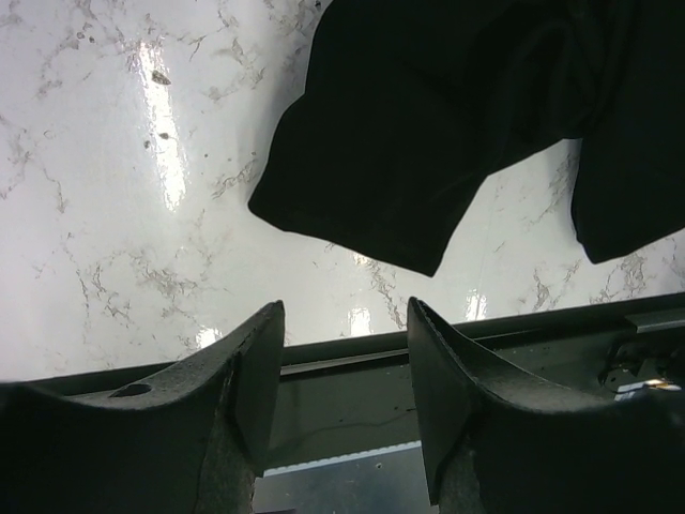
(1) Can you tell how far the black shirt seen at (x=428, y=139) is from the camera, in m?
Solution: About 0.256 m.
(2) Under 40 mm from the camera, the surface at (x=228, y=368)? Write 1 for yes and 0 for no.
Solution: 0
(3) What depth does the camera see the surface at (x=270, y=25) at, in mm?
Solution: About 247 mm.
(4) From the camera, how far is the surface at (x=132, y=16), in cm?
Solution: About 23.0 cm.
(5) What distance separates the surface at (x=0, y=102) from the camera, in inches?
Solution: About 9.3 in.
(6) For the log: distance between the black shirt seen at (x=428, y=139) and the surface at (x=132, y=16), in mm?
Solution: About 182 mm.
